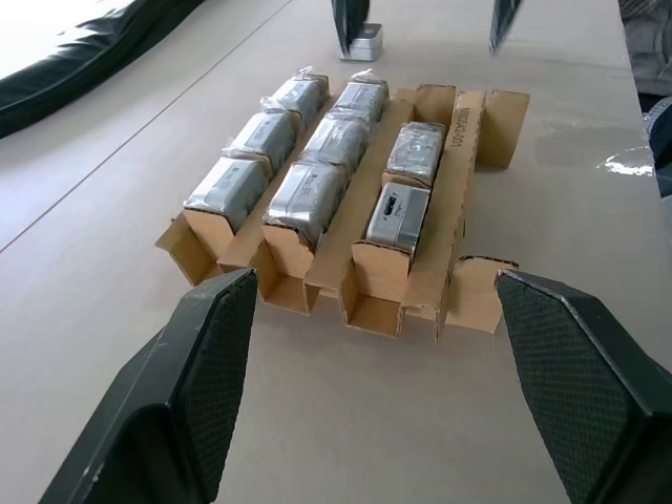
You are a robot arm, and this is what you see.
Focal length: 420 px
Query: Which is closer to where the photo was taken from, point (654, 372) or the cardboard divider tray near (462, 147)?
Result: point (654, 372)
Query: What's the z-distance of the pale tabletop near (158, 147) from the camera?
Result: 0.327 meters
Query: How far is point (69, 288) from me, looking through this camera?
Result: 0.234 meters
Query: Of point (28, 276) and point (607, 36), which lies nearer to the camera?
Result: point (28, 276)
